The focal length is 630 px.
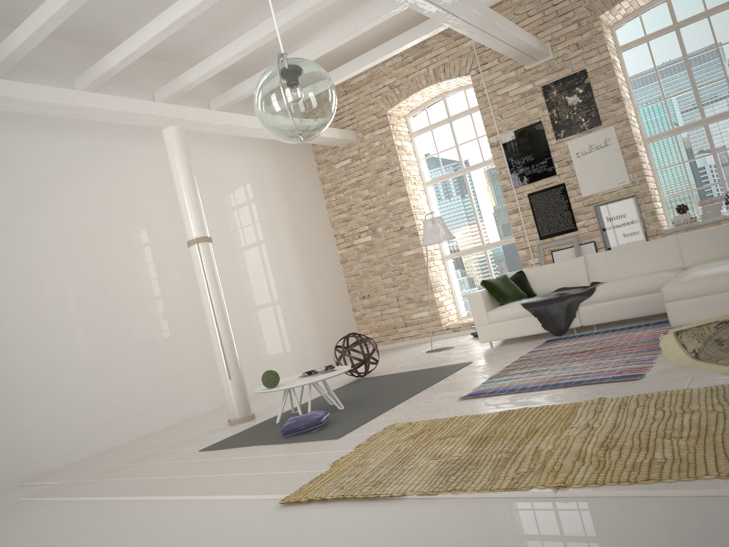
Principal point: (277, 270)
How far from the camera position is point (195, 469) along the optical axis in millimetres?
4670

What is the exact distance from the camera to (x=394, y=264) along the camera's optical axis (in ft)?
34.1

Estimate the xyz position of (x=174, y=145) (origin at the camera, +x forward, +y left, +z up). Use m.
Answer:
(6.53, 1.06, 1.28)

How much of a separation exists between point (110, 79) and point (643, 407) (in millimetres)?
6928

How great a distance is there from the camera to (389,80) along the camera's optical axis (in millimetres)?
10140

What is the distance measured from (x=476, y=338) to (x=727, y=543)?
706cm

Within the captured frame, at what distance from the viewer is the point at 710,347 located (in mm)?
4254

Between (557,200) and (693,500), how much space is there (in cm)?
717

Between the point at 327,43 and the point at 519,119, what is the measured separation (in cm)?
304

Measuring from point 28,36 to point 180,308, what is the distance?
3544 mm

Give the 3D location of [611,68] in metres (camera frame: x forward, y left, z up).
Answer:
(8.19, -4.32, 2.61)

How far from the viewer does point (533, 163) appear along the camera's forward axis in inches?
349

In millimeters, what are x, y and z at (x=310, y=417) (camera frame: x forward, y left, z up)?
(4944, -263, -1148)

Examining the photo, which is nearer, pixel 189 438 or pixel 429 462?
pixel 429 462

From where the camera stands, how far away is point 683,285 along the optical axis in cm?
522

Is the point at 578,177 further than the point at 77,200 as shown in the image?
Yes

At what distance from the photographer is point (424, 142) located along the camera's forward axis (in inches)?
418

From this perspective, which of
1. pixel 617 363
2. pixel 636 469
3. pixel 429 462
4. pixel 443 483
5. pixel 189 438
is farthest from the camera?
pixel 189 438

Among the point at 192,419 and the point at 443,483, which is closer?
the point at 443,483

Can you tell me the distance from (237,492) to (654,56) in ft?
27.0

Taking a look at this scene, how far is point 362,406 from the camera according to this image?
218 inches

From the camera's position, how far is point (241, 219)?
932 cm

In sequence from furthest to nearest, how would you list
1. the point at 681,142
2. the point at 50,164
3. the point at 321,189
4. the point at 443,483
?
the point at 321,189, the point at 681,142, the point at 50,164, the point at 443,483
